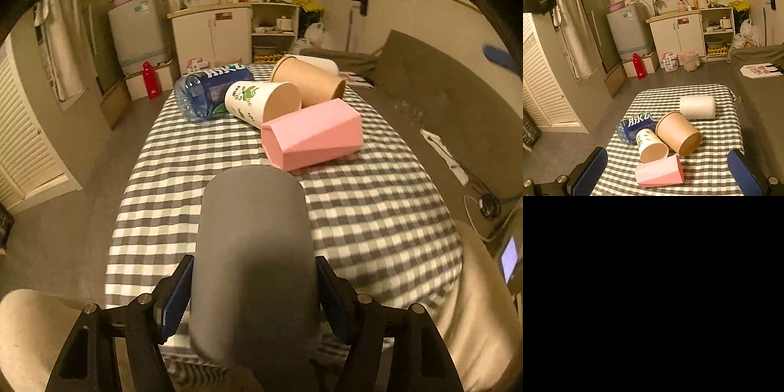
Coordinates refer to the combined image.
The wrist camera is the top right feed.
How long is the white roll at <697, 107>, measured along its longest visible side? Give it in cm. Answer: 10
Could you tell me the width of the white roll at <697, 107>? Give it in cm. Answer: 7
